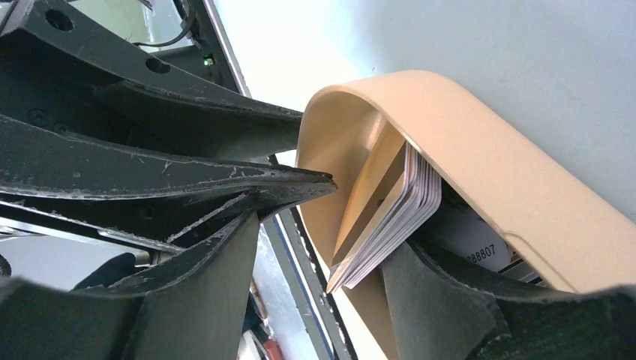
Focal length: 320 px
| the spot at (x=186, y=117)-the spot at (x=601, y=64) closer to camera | spot at (x=601, y=64) |
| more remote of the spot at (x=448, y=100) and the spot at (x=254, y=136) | spot at (x=254, y=136) |
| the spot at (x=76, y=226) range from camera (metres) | 0.125 |
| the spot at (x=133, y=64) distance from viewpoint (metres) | 0.126 |
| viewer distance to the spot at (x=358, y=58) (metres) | 0.157 |
